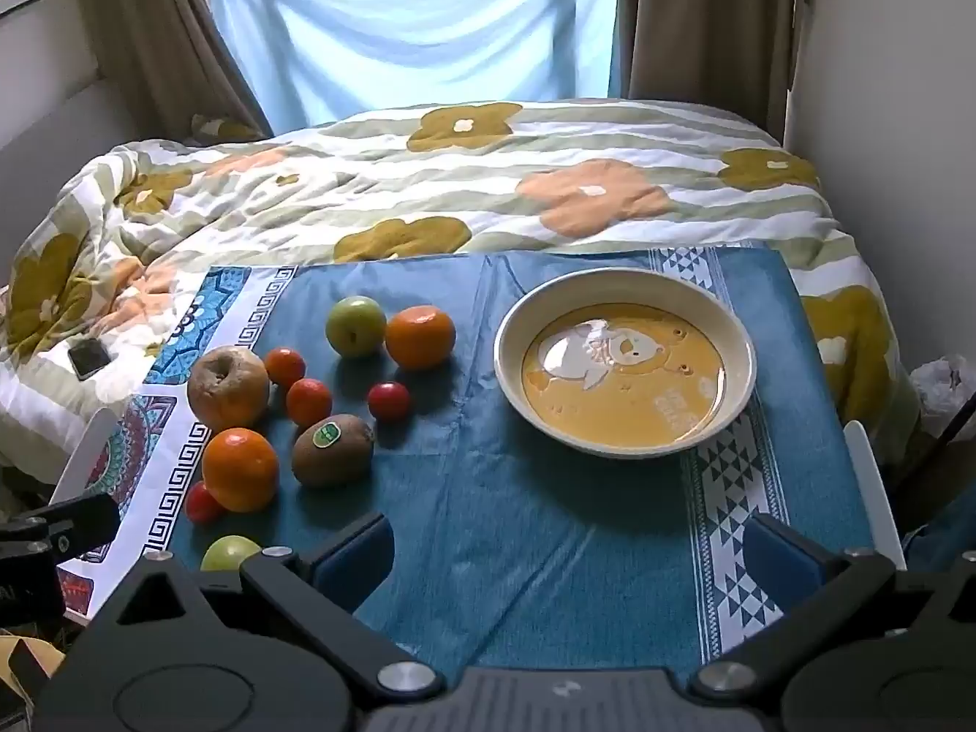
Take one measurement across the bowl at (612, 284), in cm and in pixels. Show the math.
Physical size: about 19.7 cm
Edge pixels: (494, 354), (755, 372)
Size in the image = sqrt((755 - 494)^2 + (372 - 354)^2) = 262 px
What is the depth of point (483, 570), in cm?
32.7
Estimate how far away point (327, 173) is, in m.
1.105
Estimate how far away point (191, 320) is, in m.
0.501
